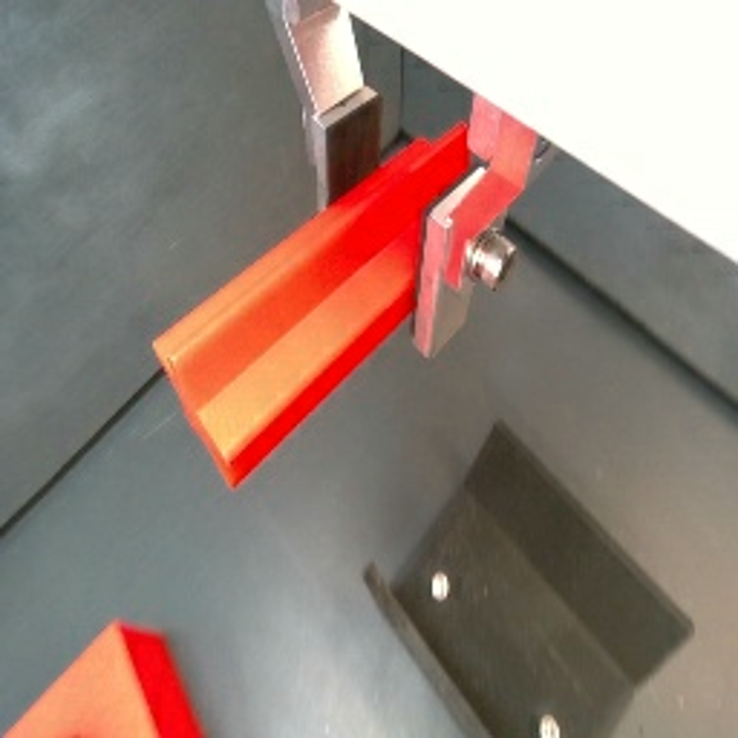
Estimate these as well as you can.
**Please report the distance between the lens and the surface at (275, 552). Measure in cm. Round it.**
29 centimetres

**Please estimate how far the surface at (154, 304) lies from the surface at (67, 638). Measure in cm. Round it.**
18 centimetres

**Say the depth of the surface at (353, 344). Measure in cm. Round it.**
12 centimetres

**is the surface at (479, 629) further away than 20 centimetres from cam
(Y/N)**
Y

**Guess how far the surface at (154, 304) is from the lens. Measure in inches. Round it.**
13 inches

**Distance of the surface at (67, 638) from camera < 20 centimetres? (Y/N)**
N

